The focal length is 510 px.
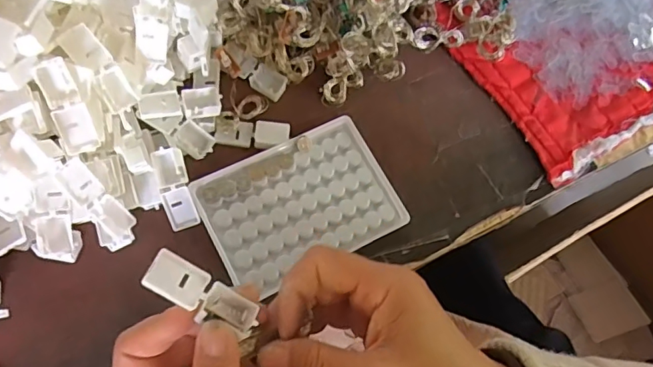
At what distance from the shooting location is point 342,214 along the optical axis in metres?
0.360

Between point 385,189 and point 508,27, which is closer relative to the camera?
point 385,189

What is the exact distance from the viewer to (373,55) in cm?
40.6

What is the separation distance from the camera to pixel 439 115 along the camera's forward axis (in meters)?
0.406

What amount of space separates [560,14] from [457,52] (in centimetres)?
10.2

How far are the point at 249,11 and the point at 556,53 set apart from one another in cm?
25.8

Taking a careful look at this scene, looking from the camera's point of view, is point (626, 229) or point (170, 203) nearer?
point (170, 203)

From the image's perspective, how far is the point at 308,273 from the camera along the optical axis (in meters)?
0.254

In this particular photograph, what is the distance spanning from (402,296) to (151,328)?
0.120 m

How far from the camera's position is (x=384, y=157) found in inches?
15.22

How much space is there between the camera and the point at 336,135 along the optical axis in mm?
381

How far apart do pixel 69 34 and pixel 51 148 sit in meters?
0.071

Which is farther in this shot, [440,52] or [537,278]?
[537,278]

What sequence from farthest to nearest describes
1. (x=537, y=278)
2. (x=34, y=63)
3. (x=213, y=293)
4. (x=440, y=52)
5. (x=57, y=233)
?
(x=537, y=278), (x=440, y=52), (x=57, y=233), (x=34, y=63), (x=213, y=293)

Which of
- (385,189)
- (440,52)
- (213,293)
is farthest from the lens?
(440,52)

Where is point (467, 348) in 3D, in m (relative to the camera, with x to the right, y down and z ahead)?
(0.071, 0.084, 0.257)

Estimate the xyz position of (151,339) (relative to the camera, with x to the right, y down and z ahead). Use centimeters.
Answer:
(-8.2, 7.3, 23.8)

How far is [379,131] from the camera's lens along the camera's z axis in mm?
395

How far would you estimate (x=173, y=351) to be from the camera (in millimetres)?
261

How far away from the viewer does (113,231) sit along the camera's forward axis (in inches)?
12.82

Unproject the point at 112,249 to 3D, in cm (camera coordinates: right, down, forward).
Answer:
(-14.1, 4.3, 33.6)

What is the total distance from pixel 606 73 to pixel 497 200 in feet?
0.517

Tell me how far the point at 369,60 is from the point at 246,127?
0.369 feet
